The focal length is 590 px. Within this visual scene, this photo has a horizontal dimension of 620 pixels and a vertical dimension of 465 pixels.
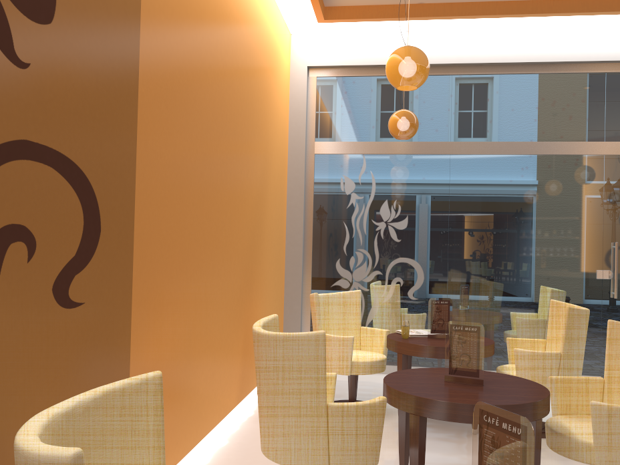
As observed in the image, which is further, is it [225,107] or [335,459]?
[225,107]

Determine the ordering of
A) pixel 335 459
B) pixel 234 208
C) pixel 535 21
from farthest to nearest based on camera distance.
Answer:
pixel 535 21
pixel 234 208
pixel 335 459

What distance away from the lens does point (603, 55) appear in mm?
6397

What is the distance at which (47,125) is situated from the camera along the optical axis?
6.97 feet

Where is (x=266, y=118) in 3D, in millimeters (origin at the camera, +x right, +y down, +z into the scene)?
(-418, -1088, 5675)

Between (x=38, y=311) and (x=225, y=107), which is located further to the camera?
(x=225, y=107)

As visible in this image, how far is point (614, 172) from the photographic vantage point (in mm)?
6424

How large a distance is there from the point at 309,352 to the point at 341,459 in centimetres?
53

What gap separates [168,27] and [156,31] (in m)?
0.17

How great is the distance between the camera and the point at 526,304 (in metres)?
6.50

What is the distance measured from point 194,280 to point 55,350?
1535 mm

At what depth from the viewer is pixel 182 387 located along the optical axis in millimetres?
3537

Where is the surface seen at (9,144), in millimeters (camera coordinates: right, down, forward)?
(-970, -283, 1916)

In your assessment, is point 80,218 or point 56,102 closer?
point 56,102

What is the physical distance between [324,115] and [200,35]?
3.26 m

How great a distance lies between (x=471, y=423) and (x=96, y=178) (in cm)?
202

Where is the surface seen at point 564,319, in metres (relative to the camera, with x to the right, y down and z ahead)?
(1.89, 0.64, 4.38)

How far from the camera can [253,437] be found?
4330 millimetres

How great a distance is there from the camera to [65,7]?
2231mm

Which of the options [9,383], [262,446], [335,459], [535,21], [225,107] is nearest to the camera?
[9,383]

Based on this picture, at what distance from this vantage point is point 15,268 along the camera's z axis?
196 centimetres

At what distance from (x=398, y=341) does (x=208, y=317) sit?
1584 millimetres

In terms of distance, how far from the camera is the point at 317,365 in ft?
8.87
